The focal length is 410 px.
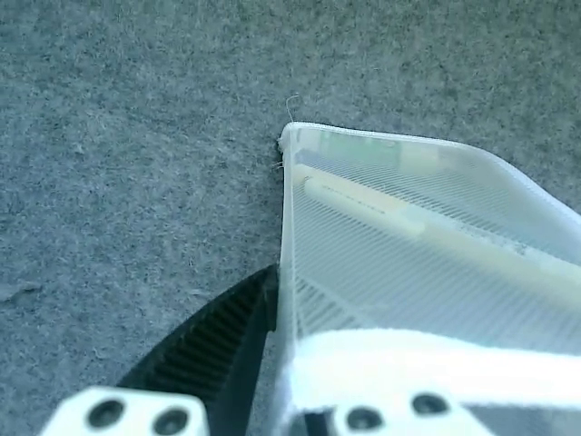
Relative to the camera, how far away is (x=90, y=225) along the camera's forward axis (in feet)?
0.86

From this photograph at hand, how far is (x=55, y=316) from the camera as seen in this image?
0.873ft

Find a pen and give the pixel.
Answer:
[408, 222]

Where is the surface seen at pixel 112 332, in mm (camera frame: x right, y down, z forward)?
(-114, 75, 266)

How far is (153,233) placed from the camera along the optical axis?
262 millimetres

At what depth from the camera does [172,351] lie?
0.10m

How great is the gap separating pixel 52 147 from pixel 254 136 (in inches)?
5.03

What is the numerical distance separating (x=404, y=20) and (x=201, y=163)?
154 mm

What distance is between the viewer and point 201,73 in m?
0.26

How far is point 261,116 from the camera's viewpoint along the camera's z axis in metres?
0.26

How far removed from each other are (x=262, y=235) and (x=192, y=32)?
13.4 centimetres

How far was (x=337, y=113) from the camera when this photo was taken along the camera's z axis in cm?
25.8

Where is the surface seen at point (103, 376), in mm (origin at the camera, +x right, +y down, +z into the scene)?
(-121, 104, 268)

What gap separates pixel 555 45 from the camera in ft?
0.84

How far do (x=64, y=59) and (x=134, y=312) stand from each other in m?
0.17
